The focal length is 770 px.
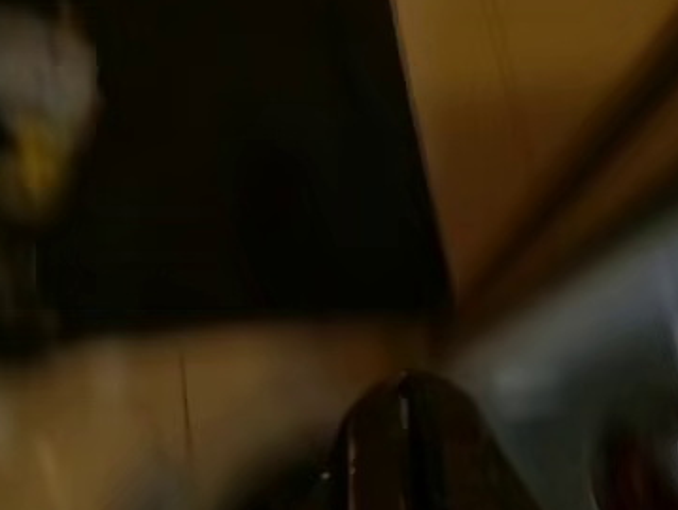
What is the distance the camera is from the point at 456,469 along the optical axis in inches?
3.13

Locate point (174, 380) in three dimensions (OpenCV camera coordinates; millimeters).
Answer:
(-190, 145, 876)

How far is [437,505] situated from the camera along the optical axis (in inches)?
2.99

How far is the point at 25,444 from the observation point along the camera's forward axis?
32.34 inches

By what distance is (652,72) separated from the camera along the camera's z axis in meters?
0.586

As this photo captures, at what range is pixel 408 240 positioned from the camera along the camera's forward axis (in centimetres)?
102.1

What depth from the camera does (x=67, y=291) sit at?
879mm

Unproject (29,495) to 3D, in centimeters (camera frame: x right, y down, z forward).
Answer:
(-33.2, 25.8, 80.8)

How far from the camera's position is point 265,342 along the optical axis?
91.2 centimetres

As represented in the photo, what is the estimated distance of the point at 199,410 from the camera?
868 millimetres

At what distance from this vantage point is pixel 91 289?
2.928 feet

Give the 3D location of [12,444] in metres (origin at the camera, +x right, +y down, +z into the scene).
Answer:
(-0.354, 0.206, 0.819)
